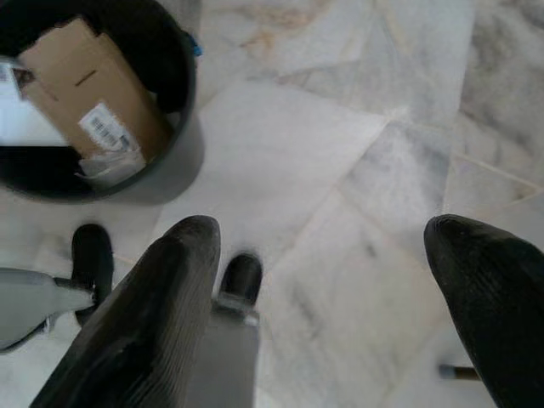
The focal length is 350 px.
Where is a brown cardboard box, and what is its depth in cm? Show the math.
Pixel: (86, 88)
Endpoints: (60, 129), (130, 68)
Size in pixels = √((130 − 60)² + (129 − 68)²) = 93 px
Real size ≈ 14.4 cm
Distance from the camera = focal length × real size / size in pixels = 350 × 14.4 / 93 = 54.2 cm
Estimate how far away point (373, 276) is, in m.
0.69
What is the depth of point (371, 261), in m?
0.69
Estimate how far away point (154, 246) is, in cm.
7.5
